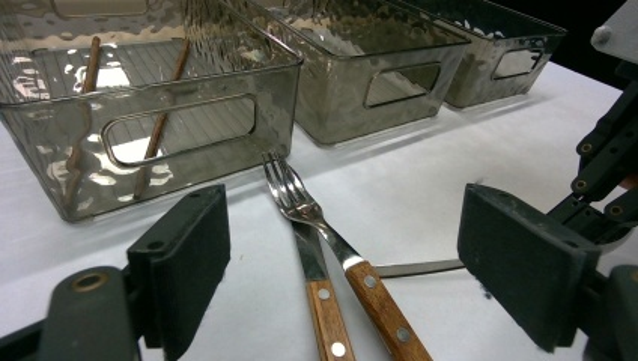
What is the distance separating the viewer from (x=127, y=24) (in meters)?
0.36

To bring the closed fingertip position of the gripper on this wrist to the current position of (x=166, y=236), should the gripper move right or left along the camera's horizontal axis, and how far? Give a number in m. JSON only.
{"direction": "left", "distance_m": 0.042}

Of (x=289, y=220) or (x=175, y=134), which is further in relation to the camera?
(x=175, y=134)

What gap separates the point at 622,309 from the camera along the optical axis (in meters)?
0.05

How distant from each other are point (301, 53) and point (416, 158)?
0.13m

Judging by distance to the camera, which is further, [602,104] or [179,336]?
[602,104]

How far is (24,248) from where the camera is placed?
169 mm

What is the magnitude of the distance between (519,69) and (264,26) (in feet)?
0.94

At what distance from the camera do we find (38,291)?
15.4 cm

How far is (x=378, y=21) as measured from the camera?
0.39m

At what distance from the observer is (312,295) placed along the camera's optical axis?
0.16m

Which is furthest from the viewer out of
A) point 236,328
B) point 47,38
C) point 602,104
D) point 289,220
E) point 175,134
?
point 602,104

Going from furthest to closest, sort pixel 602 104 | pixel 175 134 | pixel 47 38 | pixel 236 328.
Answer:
pixel 602 104 → pixel 47 38 → pixel 175 134 → pixel 236 328

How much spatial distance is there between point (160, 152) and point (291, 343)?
6.32 inches

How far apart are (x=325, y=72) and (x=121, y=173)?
144 mm

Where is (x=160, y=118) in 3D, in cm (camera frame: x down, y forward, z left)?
(-5.0, 26.0, 12.7)

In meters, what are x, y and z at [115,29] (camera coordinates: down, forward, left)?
(-0.165, 0.353, 0.222)

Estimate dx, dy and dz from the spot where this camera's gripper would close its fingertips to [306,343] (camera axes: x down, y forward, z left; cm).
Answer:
(6.9, 3.9, 1.6)

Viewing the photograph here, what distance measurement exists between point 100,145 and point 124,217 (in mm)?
50

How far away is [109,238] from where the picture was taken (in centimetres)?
18.0

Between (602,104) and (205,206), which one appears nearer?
(205,206)

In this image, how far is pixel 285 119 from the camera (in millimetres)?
225

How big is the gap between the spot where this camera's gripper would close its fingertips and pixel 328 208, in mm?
108

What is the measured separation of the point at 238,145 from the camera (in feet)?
0.70

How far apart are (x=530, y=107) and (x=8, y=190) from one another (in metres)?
0.49

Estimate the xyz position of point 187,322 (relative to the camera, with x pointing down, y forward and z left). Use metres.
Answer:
(0.031, 0.072, 0.029)

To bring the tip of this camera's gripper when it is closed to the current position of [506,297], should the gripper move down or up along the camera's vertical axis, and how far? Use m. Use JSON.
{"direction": "down", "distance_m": 0.020}
